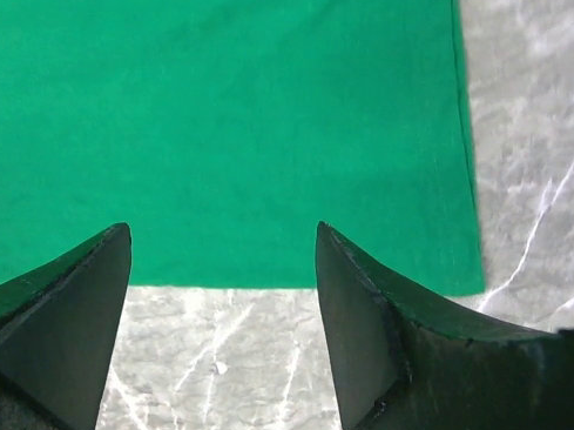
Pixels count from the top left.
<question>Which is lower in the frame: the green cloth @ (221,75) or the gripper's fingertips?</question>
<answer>the gripper's fingertips</answer>
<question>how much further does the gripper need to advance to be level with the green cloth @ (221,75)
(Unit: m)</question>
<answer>0.135</answer>
